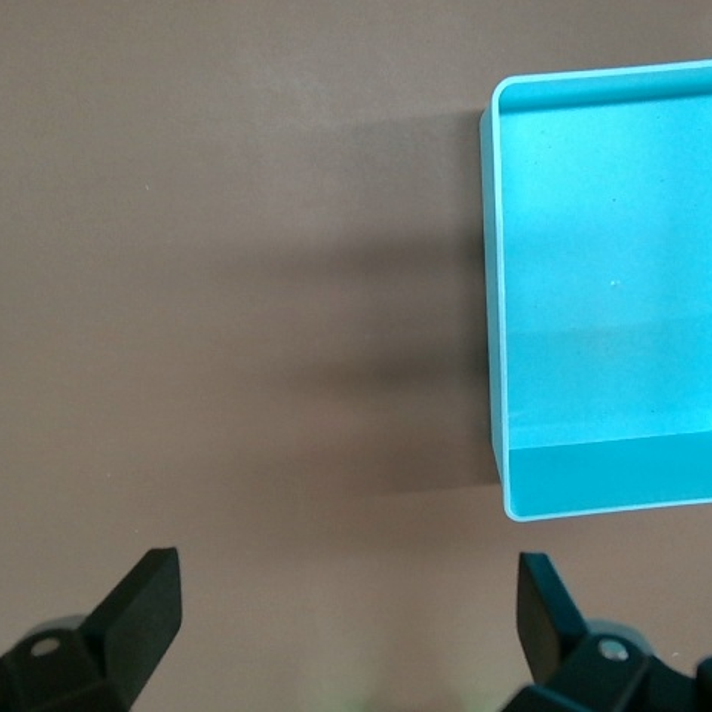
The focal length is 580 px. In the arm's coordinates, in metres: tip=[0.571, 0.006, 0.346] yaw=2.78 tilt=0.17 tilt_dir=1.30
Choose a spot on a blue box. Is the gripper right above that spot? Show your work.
Blue box: at (671, 200)
Where the gripper would land: (369, 313)
Error right in the image ≈ 0.253 m
Error up in the image ≈ 0.094 m
Image right, in the arm's axes = (cos(yaw), sin(yaw)) = (cos(2.78), sin(2.78)) = (-0.935, 0.354)
Image up, in the arm's axes = (-sin(yaw), cos(yaw)) = (-0.354, -0.935)
Move = error right × image right + error up × image up = 0.253 × (-0.935, 0.354) + 0.094 × (-0.354, -0.935) = (-0.270, 0.002) m
New position = tip + move = (0.571, 0.006) + (-0.270, 0.002) = (0.301, 0.008) m
Distance to move = √((-0.270)² + 0.002²) = 0.270 m
Lined up (within 0.02 m)? 0.270 ≥ 0.02, so no
